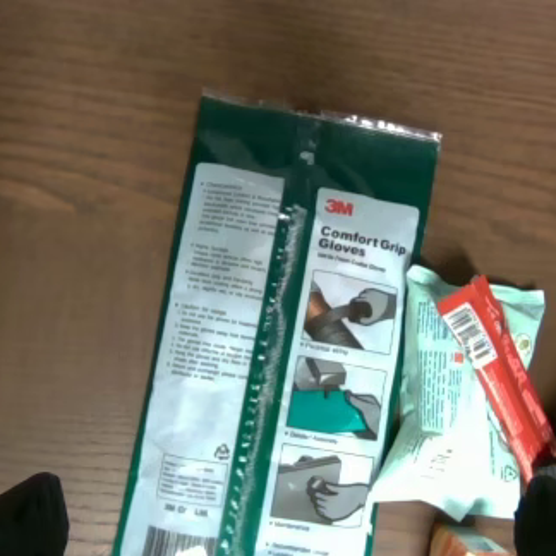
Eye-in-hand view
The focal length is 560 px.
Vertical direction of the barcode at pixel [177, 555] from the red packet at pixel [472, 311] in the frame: down
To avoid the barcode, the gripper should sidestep right.
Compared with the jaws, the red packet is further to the right in the image.
